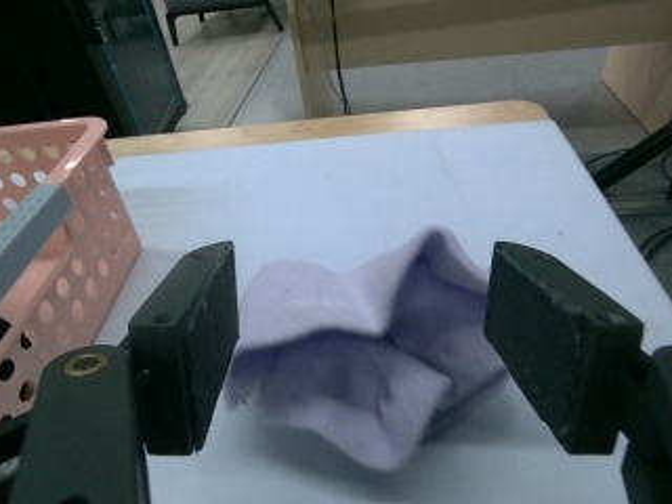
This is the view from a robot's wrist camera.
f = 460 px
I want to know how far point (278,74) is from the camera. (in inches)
96.5
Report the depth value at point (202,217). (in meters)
0.304
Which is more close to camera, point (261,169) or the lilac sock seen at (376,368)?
lilac sock seen at (376,368)
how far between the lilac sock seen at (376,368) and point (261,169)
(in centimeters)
21.6
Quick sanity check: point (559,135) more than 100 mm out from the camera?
Yes.
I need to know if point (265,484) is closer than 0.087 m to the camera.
No.
